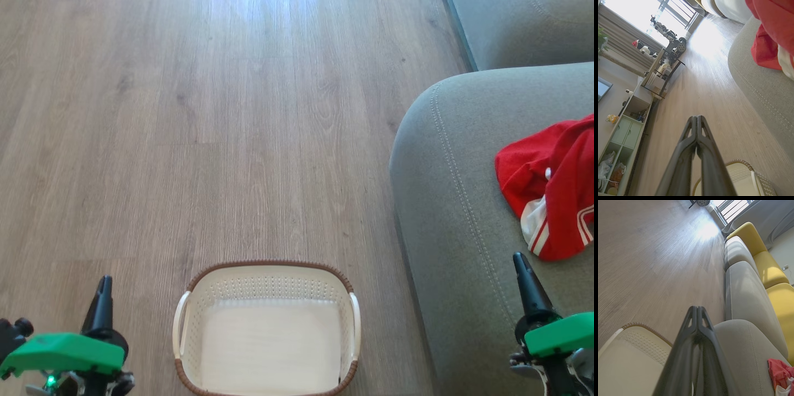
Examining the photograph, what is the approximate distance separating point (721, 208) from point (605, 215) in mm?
3462

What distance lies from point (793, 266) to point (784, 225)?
156.6 cm

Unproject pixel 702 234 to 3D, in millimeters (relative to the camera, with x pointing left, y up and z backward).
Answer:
(-101, 931, -1923)

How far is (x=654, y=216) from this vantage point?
109.4cm

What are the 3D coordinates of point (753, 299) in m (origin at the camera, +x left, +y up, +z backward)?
(-0.471, -0.010, -1.079)

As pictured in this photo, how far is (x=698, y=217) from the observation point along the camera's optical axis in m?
2.172

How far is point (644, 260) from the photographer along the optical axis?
2.543 feet

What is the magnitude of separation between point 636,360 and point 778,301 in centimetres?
166.0

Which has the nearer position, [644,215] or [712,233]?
[644,215]

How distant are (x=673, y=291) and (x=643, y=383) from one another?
0.520m

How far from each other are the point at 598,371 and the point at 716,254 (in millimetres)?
1900

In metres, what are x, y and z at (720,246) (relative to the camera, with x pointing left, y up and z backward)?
(-0.448, 0.946, -2.420)

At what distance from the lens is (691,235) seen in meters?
1.555

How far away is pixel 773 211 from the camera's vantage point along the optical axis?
2.996m

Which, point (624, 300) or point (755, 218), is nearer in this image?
point (624, 300)

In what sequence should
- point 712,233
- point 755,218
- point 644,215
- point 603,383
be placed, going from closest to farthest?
point 603,383 < point 644,215 < point 712,233 < point 755,218

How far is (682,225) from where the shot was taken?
4.842 feet

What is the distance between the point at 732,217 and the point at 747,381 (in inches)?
154.29

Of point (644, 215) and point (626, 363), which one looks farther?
point (644, 215)

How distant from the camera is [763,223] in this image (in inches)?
123.49

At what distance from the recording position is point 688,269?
1.117m

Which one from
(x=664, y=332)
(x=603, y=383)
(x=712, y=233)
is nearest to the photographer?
(x=603, y=383)

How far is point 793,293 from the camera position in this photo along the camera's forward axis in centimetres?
158.8
